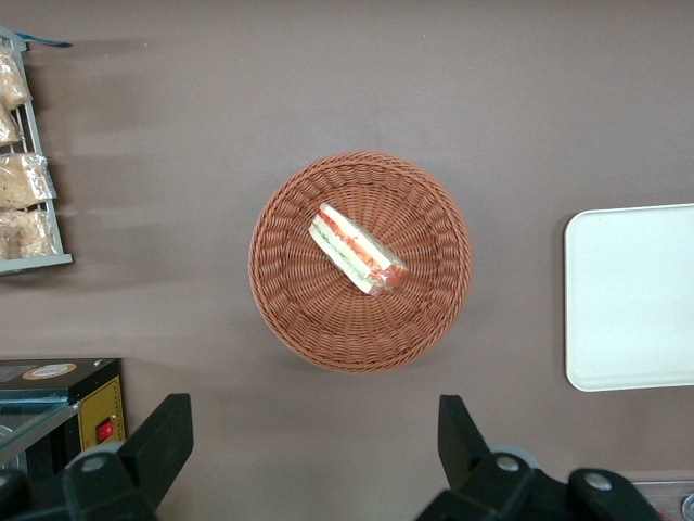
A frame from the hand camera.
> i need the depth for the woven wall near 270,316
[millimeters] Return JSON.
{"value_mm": 564}
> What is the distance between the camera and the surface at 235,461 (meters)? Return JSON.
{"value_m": 0.64}
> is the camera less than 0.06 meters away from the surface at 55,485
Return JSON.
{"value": false}
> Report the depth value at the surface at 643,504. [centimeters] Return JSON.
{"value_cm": 9}
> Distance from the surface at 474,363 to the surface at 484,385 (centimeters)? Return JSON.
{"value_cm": 4}
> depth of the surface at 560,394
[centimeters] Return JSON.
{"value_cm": 62}
